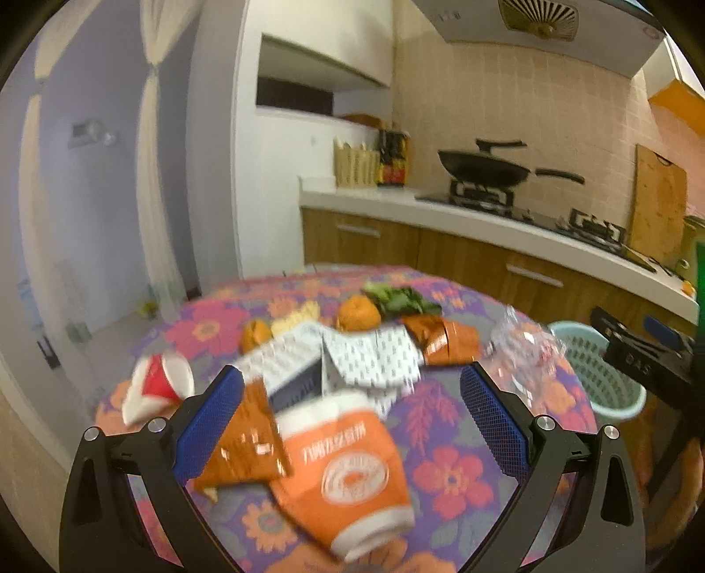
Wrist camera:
Prompt: Work out how far the orange paper cup at (348, 476) is from the camera's viewpoint.
Response: 14.5 cm

Prompt: Out of the point at (321, 410) and the point at (476, 135), which is closer in?
Response: the point at (321, 410)

Prompt: Tell me the distance from the viewpoint to the point at (422, 340).
Response: 30.6 cm

Prompt: Measure how much further back the point at (513, 147) is relative to the point at (539, 419).
Response: 57.0 cm

Prompt: Depth of the point at (540, 267) minus depth of the point at (307, 331)?
Response: 21.8 cm

Prompt: I'd like to know the distance between the point at (422, 340) and the orange paper cup at (348, 476).
Response: 19.1 cm

Prompt: If I drew a straight line from the point at (307, 331) to the point at (513, 147), how long would it be?
Response: 80.4 cm

